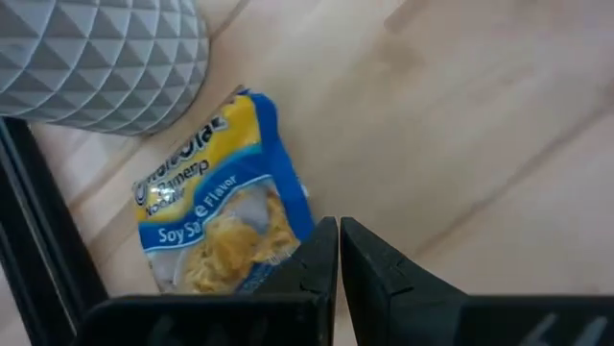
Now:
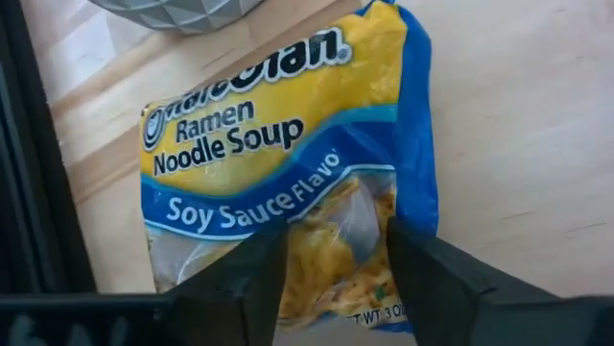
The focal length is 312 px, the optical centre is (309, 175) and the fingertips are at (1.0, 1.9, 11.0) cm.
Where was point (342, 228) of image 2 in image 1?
[240, 216]
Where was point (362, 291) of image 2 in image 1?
[269, 247]
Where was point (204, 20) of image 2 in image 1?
[159, 123]
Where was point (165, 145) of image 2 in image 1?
[151, 200]
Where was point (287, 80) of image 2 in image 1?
[208, 146]
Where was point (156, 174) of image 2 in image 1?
[147, 218]
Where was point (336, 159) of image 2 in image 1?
[230, 181]
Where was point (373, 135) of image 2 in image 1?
[251, 162]
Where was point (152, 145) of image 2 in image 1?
[142, 203]
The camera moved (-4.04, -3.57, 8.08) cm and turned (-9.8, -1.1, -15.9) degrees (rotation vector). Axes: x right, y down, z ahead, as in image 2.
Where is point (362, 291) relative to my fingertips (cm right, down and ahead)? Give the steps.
In image 1: (269, 247)
Lens distortion: small
Without the rotation = (269, 247) rotated by (9.8, 1.1, 15.9) degrees = (265, 181)
Shift in y = 181 - 291 = -110 px
Pixels from centre = 181 - 175 = 6 px
Depth = (focal length × move down - pixels from centre × move ahead) / shift = (312 × (-3.57) - 6 × 8.08) / (-110) = (-1113.84 - 48.48) / (-110) = -1162.32 / (-110) = 10.6 cm
Right of the camera = (x - centre x) × depth / focal length = (362 - 309) × 10.6 / 312 = 1.8 cm
Down from the camera = (y - centre y) × depth / focal length = (291 - 175) × 10.6 / 312 = 3.9 cm
From the fingertips = (right, down, depth) - fingertips = (1.8, 3.9, 10.6) - (1.0, 1.9, 11.0) = (0.8, 2.0, -0.4) cm
Is that point where the fingertips would close? maybe
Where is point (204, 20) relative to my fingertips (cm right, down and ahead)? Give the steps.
In image 1: (159, 123)
Lens distortion: small, but the parallax is too slight for a reliable depth
Depth ≈ 14.2 cm
Right of the camera = (x - centre x) × depth / focal length = (204 - 309) × 14.2 / 312 = -4.8 cm
Down from the camera = (y - centre y) × depth / focal length = (20 - 175) × 14.2 / 312 = -7.1 cm
From the fingertips = (right, down, depth) - fingertips = (-4.8, -7.1, 14.2) - (1.0, 1.9, 11.0) = (-5.8, -9.0, 3.2) cm
Is that point where the fingertips would close? no
